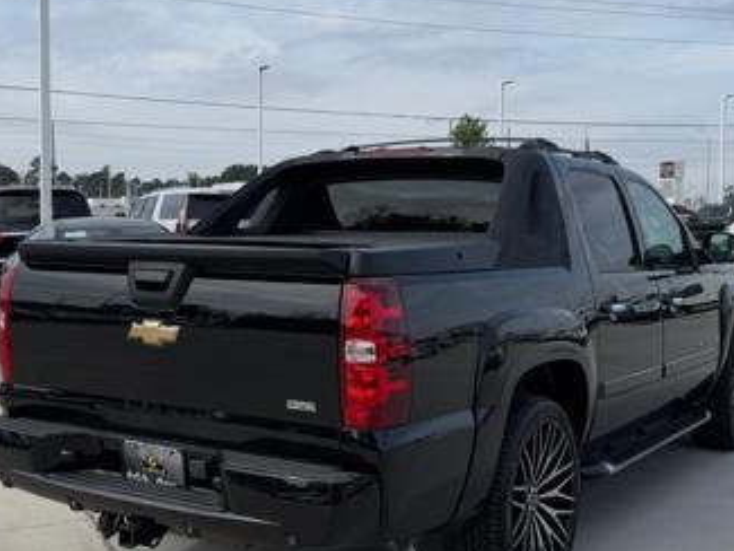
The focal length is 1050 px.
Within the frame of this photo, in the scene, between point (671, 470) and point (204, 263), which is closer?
point (204, 263)

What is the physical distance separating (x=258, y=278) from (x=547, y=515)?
1.66 meters

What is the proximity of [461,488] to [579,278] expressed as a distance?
4.32 ft

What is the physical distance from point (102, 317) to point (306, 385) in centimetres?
97

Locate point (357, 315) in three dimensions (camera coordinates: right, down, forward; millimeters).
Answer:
(-29, 125, 3339)

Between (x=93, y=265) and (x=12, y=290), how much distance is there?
0.51 metres

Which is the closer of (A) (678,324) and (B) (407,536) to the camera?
(B) (407,536)

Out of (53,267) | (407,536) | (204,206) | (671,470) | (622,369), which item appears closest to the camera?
(407,536)

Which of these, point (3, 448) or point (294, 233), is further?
point (294, 233)

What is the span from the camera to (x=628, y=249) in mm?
5324

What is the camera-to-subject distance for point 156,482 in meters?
3.77

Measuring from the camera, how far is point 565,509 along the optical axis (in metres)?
4.45

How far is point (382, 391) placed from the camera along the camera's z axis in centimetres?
334

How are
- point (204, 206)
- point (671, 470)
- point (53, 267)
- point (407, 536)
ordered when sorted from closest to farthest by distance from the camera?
point (407, 536) < point (53, 267) < point (671, 470) < point (204, 206)

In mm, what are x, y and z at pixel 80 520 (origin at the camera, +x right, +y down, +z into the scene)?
(-1438, 1228, 5277)

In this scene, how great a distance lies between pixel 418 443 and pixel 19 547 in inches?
93.4

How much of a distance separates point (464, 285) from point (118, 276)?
129cm

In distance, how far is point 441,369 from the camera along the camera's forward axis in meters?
3.58

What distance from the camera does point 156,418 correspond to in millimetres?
3816

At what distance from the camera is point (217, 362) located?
11.8 ft

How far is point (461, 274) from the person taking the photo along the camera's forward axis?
3801 millimetres

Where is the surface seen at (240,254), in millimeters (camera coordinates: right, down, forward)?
(-429, -73, 3556)

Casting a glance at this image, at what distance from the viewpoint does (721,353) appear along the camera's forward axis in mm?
6536
